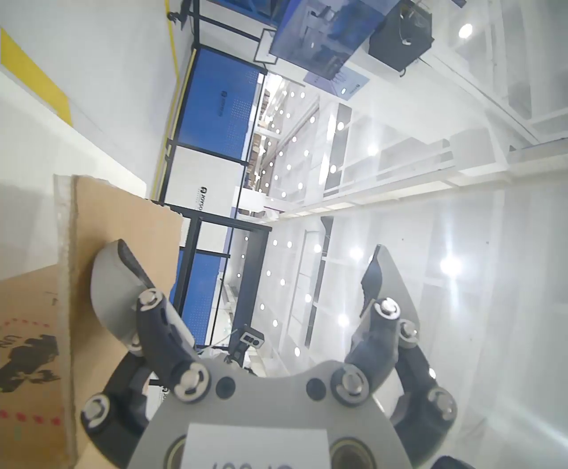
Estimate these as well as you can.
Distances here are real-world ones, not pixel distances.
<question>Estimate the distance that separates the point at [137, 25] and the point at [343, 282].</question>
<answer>I get 5571 millimeters.</answer>
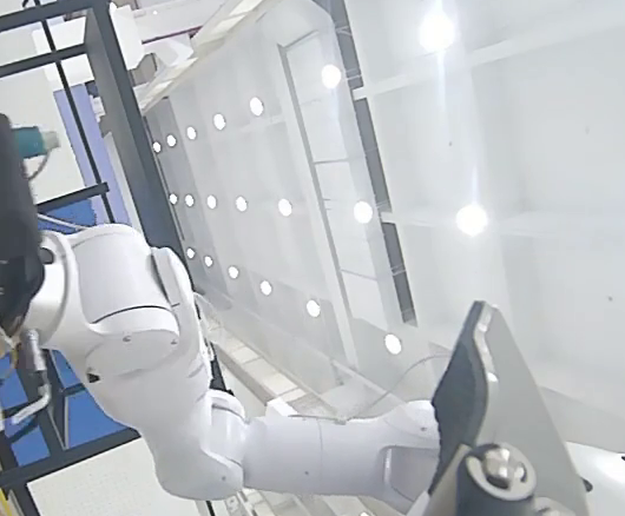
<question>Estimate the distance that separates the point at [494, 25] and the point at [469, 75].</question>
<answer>I get 428 millimeters.</answer>
